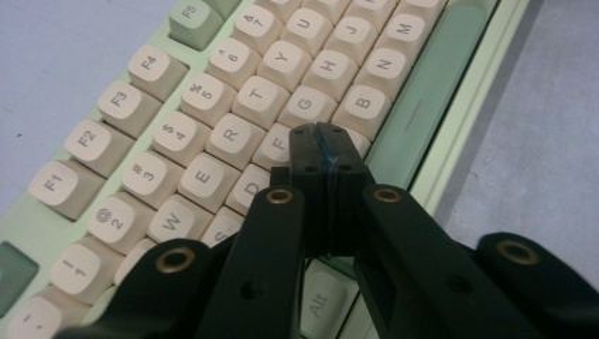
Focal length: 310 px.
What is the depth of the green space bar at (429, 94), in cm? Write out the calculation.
Actual span ≈ 1.6 cm
Opposite edges: (406, 83), (447, 104)
Apparent span = √((447 − 406)² + (104 − 83)²) = 46 px
Distance = focal length × actual span ÷ apparent span = 310 × 1.6 ÷ 46 = 10.8 cm
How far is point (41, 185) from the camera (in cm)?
10.9
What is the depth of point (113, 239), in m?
0.104
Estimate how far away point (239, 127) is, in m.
0.115
